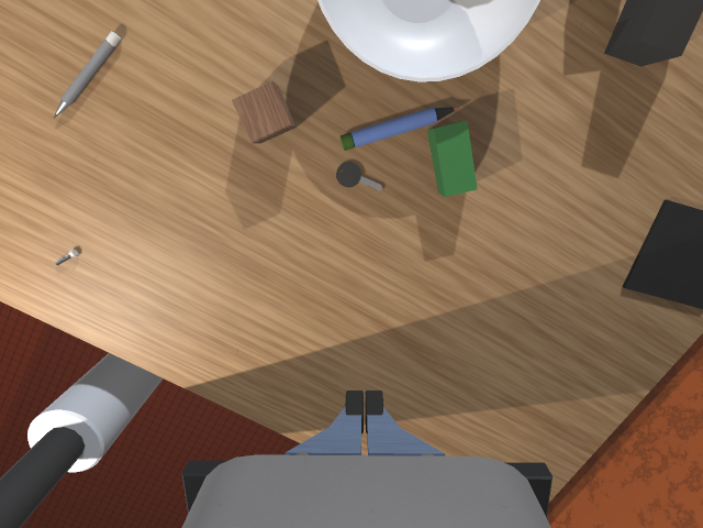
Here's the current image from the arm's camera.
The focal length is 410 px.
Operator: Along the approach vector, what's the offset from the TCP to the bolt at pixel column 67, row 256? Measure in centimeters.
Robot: The bolt at pixel column 67, row 256: 27.1 cm.
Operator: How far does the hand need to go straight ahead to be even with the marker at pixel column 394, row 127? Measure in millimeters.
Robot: Close to 274 mm.
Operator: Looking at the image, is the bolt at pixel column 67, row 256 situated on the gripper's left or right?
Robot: For the bolt at pixel column 67, row 256, it's left.
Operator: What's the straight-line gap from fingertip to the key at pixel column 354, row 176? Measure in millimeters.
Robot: Distance is 294 mm.
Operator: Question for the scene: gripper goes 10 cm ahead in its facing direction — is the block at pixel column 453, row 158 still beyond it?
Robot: Yes
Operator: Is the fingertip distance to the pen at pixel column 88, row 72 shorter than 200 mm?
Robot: No
